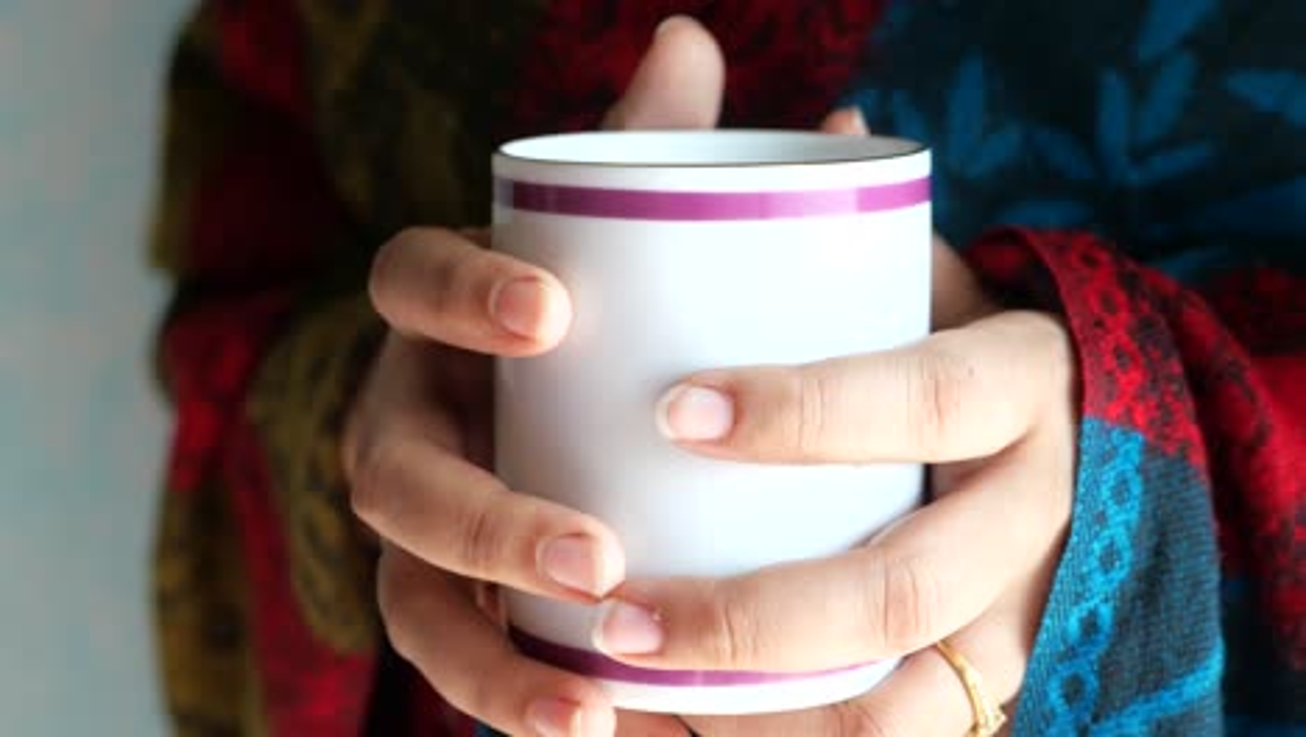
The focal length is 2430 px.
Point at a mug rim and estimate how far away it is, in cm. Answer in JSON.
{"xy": [740, 163], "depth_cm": 48.2}
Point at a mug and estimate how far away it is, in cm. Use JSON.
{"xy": [679, 316], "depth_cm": 42.3}
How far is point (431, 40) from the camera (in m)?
0.631
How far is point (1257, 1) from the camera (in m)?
0.543
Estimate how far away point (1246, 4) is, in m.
0.544
